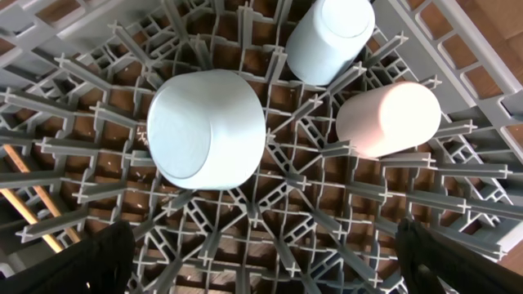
grip width for the upturned light-blue bowl @ (206,129) = 4.3 in
farther object (the grey rack @ (74,107) | the upturned light-blue bowl @ (206,129)) = the grey rack
